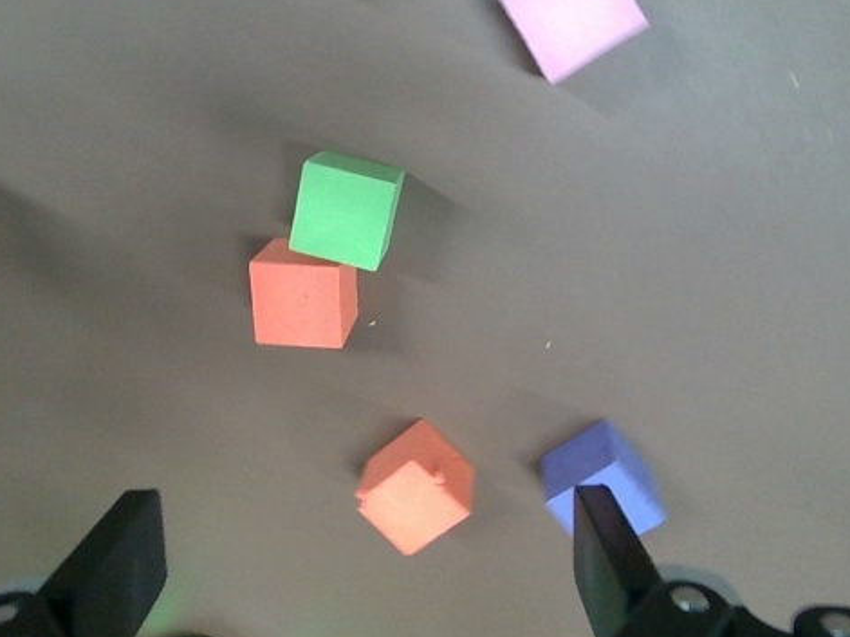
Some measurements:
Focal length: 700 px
If a push sent the pink block at x=574, y=8 sliding away from the green block at x=349, y=193, which direction would it head from the camera's viewpoint, left or right? Right
If a printer prints this photo starting from its top edge, which of the orange block at x=417, y=482 or the pink block at x=574, y=8 gets printed first? The pink block
Is the pink block at x=574, y=8's pixel column index in the image lower than the orange block at x=417, y=482's? No
